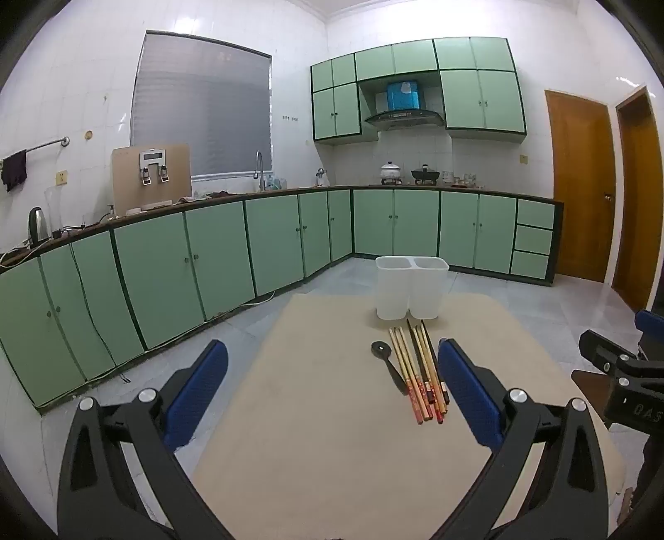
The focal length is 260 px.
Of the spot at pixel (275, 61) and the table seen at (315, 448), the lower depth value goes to the table seen at (315, 448).
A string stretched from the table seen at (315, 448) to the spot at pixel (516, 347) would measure 0.40 m.
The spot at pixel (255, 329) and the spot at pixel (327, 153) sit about 2.45 m from each other.
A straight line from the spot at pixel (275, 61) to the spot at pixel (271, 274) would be 2.32 m long.
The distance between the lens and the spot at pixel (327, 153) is 3.01 m.
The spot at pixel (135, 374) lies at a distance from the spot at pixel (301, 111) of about 2.93 m.
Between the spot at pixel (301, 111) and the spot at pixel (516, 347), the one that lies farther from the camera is the spot at pixel (301, 111).
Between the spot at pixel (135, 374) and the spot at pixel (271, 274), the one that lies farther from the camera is the spot at pixel (271, 274).
